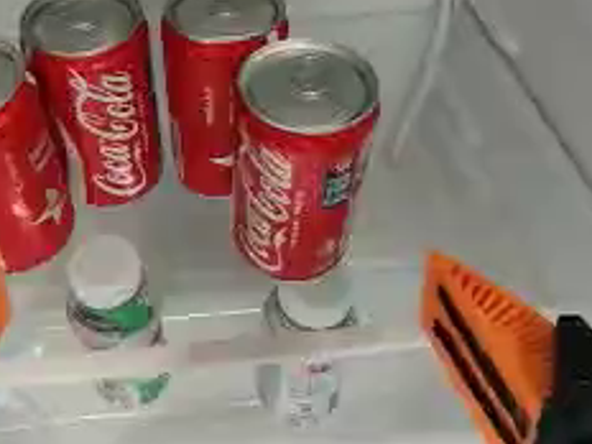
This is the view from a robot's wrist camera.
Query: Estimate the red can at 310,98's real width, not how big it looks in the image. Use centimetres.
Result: 4.9cm
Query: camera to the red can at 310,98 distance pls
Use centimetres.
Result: 23.0cm
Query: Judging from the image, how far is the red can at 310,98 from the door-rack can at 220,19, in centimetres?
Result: 6.1cm
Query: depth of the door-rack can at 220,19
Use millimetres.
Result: 265mm
